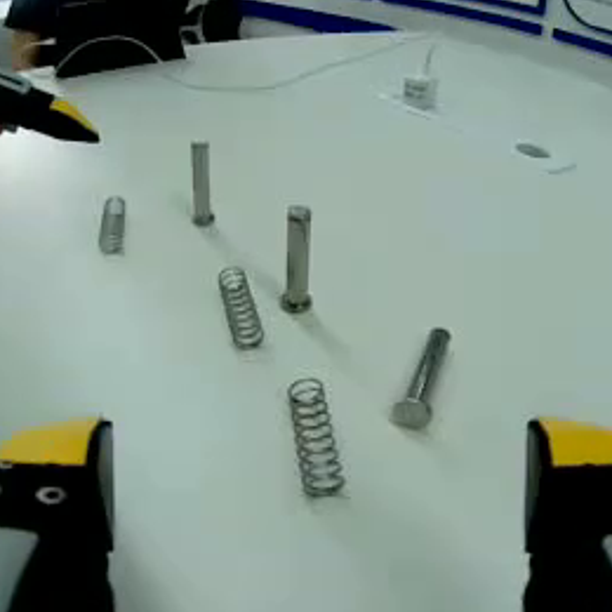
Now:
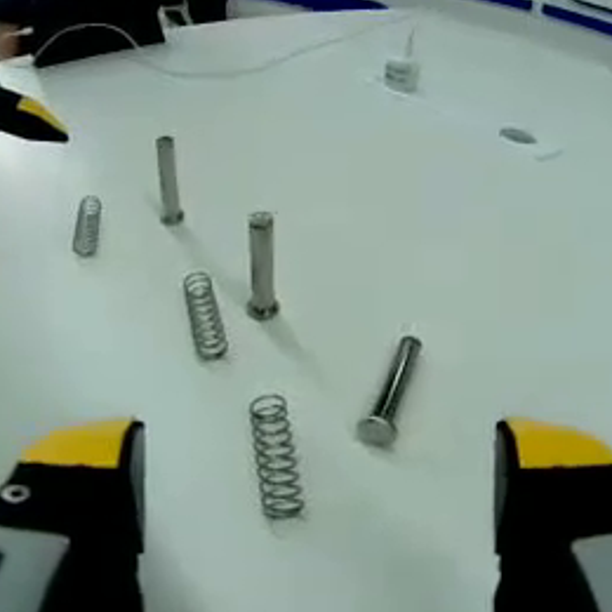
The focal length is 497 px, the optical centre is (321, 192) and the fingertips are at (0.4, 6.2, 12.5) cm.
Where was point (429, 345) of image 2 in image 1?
[455, 337]
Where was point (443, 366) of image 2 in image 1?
[468, 357]
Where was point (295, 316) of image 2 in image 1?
[323, 312]
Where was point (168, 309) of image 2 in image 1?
[202, 302]
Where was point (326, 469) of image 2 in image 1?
[361, 451]
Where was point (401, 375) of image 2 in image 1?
[432, 363]
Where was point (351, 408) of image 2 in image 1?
[385, 393]
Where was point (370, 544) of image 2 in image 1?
[407, 522]
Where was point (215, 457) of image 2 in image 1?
[252, 439]
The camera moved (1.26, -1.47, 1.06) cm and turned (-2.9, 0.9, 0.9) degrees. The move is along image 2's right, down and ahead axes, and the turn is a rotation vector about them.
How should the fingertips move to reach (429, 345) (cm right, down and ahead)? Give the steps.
Same point in image 1: (455, 337)
Lens distortion: small
Without the rotation = (455, 337) rotated by (2.9, -0.9, -0.9) degrees = (447, 308)
Disparity in y = 308 - 345 = -37 px
Pixels from centre = 308 - 192 = 116 px
Depth = (focal length × move down - pixels from centre × move ahead) / disparity = (497 × (-1.47) - 116 × 1.06) / (-37) = (-730.59 - 122.96) / (-37) = -853.55 / (-37) = 23.1 cm
Right of the camera ≈ 5.3 cm
Down from the camera ≈ 7.5 cm
From the fingertips = (right, down, depth) - fingertips = (5.3, 7.5, 23.1) - (0.4, 6.2, 12.5) = (4.9, 1.3, 10.6) cm
Between the fingers? no
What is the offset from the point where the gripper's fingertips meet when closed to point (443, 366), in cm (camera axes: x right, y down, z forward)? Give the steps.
Same point in image 1: (468, 357)
Lens distortion: significant, but it mostly cancels in the depth
Without the rotation = (468, 357) rotated by (2.9, -0.9, -0.9) degrees = (460, 327)
Disparity in y = 327 - 366 = -39 px
Pixels from centre = 327 - 192 = 135 px
Depth = (focal length × move down - pixels from centre × move ahead) / disparity = (497 × (-1.47) - 135 × 1.06) / (-39) = (-730.59 - 143.1) / (-39) = -873.69 / (-39) = 22.4 cm
Right of the camera ≈ 5.9 cm
Down from the camera ≈ 8.3 cm
From the fingertips = (right, down, depth) - fingertips = (5.9, 8.3, 22.4) - (0.4, 6.2, 12.5) = (5.5, 2.1, 9.9) cm
Between the fingers? no
